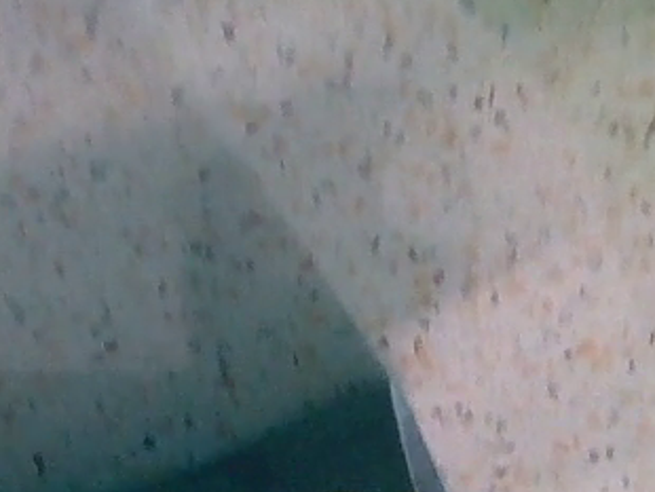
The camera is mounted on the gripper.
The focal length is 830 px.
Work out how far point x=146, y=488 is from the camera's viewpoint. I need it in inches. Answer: approximately 6.4 inches
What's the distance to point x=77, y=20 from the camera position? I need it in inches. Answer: approximately 5.9 inches
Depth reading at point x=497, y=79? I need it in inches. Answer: approximately 6.0 inches
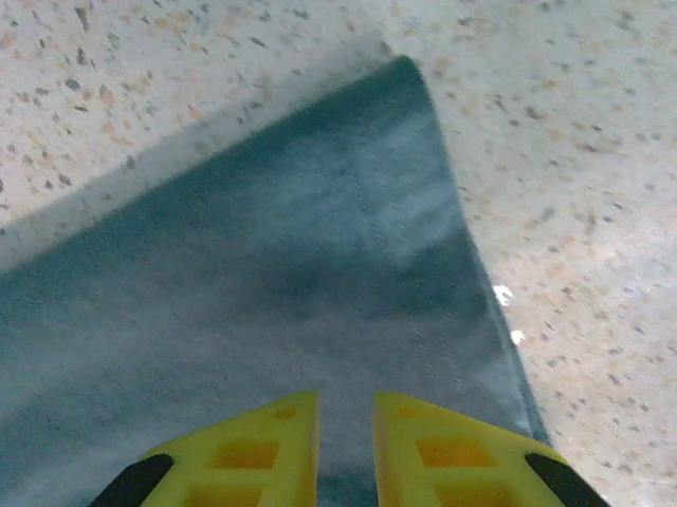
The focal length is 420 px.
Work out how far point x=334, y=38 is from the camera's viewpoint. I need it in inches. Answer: approximately 3.8 inches
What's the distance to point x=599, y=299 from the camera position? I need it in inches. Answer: approximately 4.7 inches
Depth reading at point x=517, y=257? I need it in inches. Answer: approximately 4.5 inches
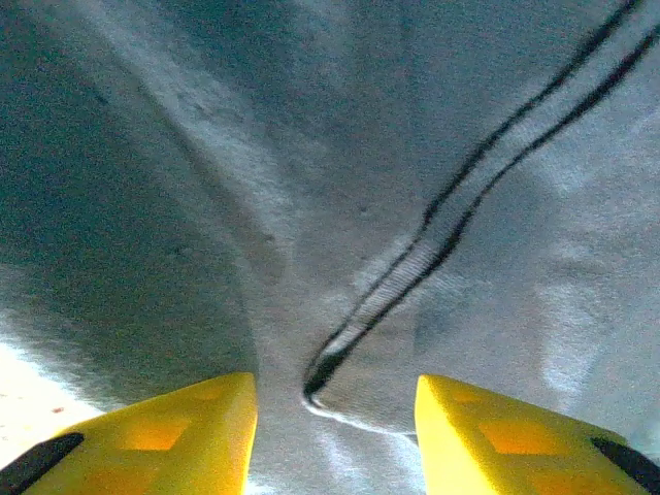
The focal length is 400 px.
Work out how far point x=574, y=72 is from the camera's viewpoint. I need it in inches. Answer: approximately 3.3 inches
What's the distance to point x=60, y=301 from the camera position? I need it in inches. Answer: approximately 3.1 inches
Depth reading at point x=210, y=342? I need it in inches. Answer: approximately 3.8 inches
